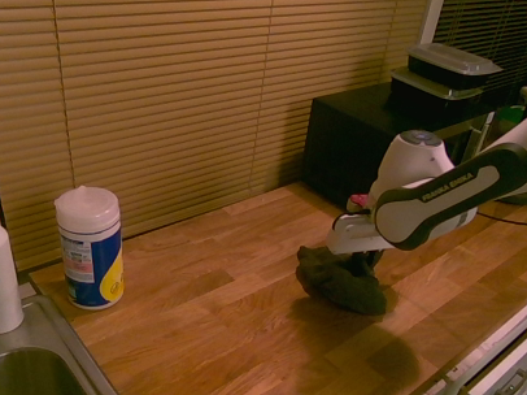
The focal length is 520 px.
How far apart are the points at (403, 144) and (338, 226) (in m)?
0.189
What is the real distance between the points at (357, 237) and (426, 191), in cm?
24.3
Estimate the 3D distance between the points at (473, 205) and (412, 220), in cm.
9.1
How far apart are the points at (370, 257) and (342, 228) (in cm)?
13.8
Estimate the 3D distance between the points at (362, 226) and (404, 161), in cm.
15.2
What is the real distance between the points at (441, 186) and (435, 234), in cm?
9.5
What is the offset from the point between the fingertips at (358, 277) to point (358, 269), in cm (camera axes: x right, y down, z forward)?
-0.9, -1.9, -3.7
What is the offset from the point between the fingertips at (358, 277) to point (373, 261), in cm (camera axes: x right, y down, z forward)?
1.8, -3.5, -4.4
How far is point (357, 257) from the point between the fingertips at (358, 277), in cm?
6.3
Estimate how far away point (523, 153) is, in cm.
63.1
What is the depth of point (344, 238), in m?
0.949
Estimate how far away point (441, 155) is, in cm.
82.3
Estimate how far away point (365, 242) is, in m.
0.973
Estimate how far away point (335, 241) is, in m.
0.953
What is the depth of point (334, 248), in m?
0.963
